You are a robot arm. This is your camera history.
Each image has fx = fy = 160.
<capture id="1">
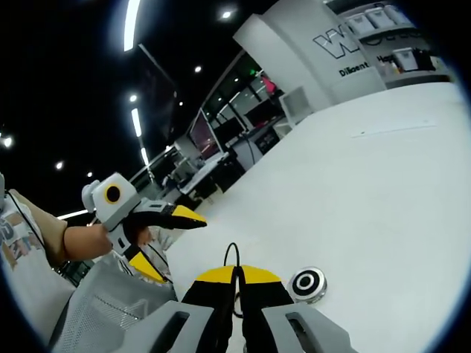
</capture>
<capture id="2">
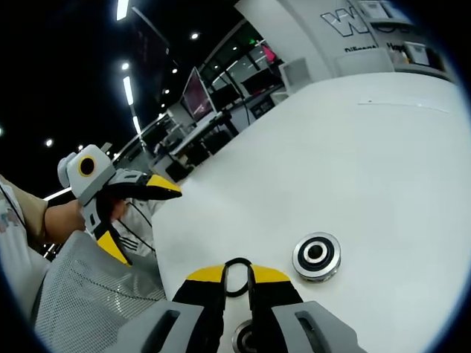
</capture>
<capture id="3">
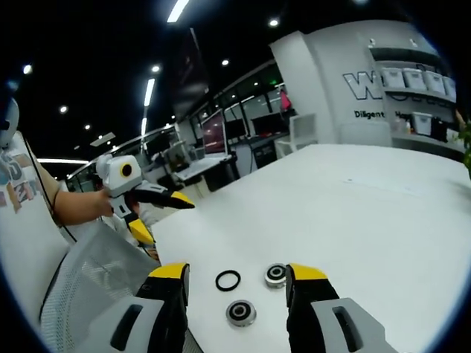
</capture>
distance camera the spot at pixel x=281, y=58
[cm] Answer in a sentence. The spot at pixel x=281, y=58 sits about 196.5 cm away.
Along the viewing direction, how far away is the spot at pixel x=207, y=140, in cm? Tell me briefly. Around 94.3 cm.
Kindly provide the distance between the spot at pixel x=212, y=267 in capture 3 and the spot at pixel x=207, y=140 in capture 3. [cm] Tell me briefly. About 79.1 cm apart.
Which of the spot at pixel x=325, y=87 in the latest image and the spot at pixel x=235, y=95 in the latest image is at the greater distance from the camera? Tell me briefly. The spot at pixel x=235, y=95 in the latest image.
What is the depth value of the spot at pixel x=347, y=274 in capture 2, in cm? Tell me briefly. 8.5 cm from the camera.
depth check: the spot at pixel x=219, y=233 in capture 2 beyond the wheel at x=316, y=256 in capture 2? yes
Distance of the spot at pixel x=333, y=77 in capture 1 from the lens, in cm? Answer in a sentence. It's 152.9 cm away.
